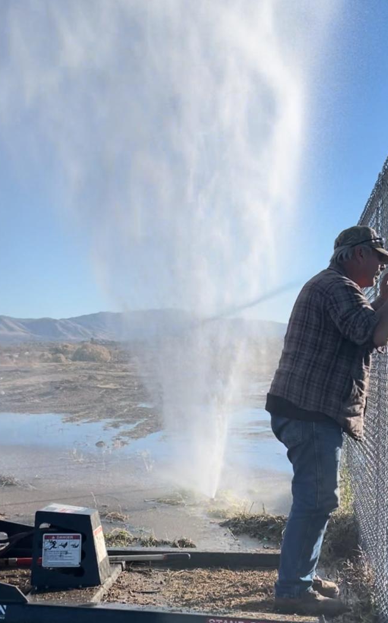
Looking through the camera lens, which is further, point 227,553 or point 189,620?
point 227,553

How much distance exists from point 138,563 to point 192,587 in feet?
1.56

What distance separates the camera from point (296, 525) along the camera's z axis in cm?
365

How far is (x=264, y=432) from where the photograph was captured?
539 inches

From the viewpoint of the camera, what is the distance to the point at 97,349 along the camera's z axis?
32.5m

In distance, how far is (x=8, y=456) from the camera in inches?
413

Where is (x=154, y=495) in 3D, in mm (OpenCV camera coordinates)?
(-421, 1976, 7812)

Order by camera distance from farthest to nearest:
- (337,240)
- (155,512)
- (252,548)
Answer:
(155,512) > (252,548) > (337,240)

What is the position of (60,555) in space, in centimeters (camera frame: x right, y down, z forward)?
(-68, 124, 367)

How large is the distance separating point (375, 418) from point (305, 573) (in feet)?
4.69

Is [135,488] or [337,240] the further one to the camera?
[135,488]

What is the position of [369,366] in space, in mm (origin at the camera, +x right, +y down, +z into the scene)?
(903, 283, 3752)

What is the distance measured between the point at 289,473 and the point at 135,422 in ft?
16.5

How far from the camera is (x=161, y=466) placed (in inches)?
373

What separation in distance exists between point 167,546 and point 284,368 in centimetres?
223

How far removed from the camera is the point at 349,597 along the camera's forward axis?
447cm

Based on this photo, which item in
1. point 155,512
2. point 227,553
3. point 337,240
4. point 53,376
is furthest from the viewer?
point 53,376

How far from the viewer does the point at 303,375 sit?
11.9ft

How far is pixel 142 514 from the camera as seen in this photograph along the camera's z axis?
7.01 m

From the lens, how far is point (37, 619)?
3.36 m

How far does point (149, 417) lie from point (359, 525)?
31.5 ft

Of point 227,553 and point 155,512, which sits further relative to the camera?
point 155,512

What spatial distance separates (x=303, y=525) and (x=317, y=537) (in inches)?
4.3
